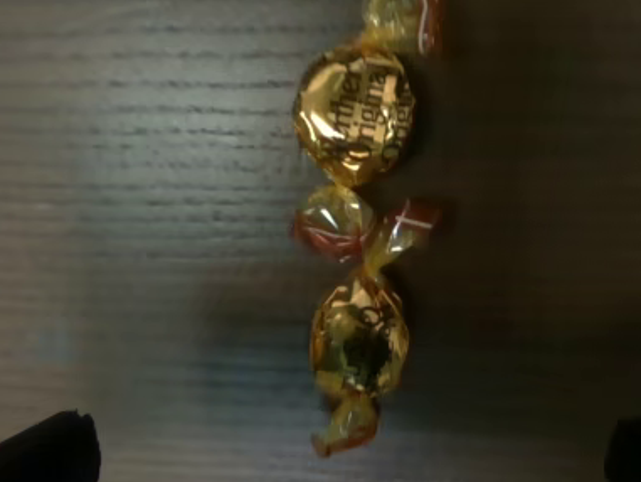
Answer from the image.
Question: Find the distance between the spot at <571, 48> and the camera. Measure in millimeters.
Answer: 105 millimeters

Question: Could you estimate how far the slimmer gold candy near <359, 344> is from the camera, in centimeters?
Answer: 10.7 centimeters

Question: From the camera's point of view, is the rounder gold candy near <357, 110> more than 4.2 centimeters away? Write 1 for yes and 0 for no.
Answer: 1

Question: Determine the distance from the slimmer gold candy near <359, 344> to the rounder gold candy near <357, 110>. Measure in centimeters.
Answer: 4.4 centimeters

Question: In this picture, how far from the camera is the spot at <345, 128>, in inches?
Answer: 3.9 inches

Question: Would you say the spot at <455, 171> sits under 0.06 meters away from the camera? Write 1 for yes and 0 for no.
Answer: 0

